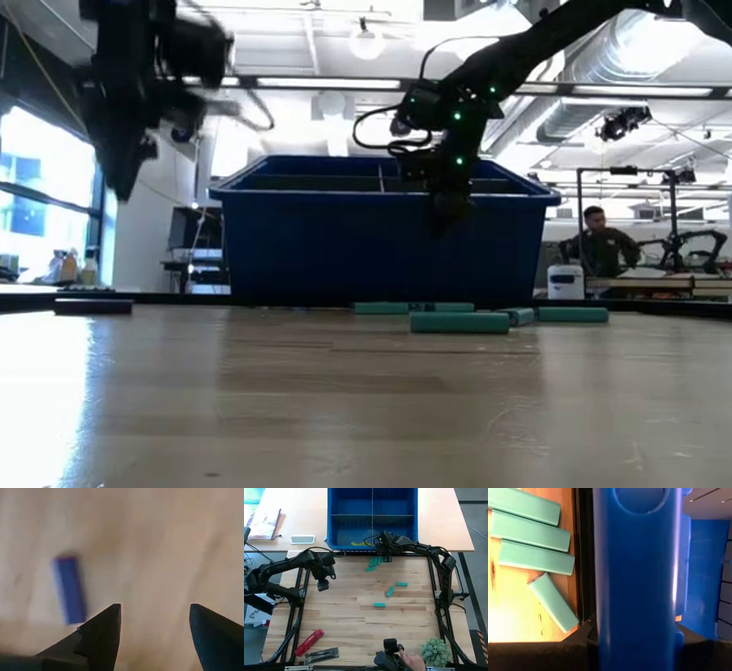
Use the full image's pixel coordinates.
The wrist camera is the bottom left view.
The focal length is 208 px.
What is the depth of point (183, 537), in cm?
22.3
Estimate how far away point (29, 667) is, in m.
0.035
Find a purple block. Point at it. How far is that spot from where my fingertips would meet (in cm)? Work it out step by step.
Where the fingertips would meet: at (154, 612), depth ≈ 11.0 cm
Purple block: at (67, 589), depth ≈ 21.3 cm
Ahead = object depth - fingertip depth = 21.3 - 11.0 = 10.3 cm
Right of the fingertips ≈ -7.9 cm
Down from the fingertips ≈ -0.6 cm
Distance = √(ahead² + right² + down²) = √(10.3² + (-7.9)² + (-0.6)²) = 13.0 cm
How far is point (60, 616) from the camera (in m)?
0.234
